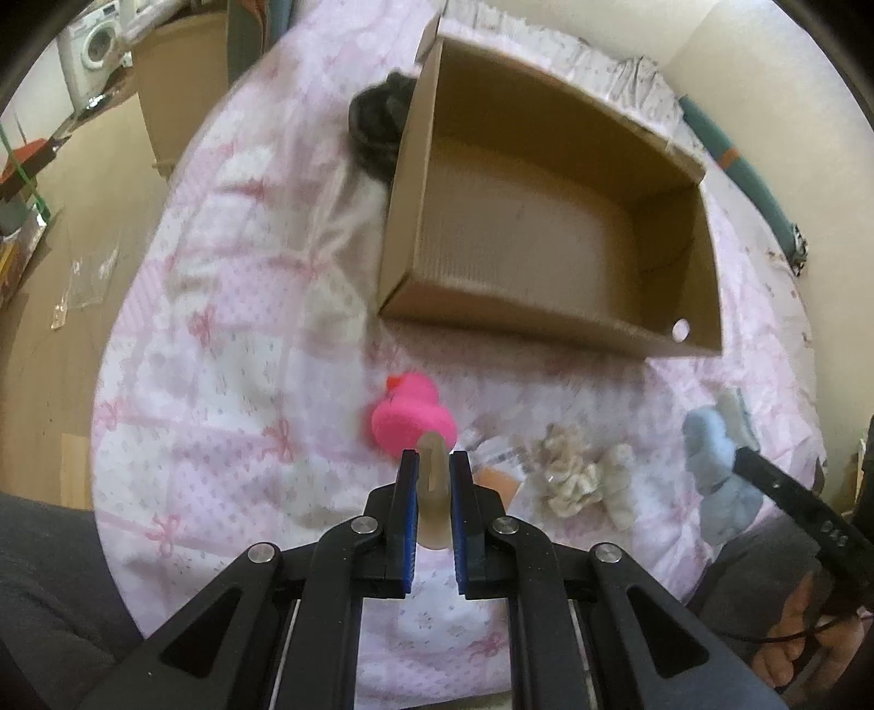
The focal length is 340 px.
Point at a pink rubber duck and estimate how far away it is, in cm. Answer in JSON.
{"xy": [410, 418], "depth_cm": 16.4}
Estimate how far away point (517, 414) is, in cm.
22.0
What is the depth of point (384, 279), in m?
0.197
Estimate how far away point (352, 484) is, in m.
0.171
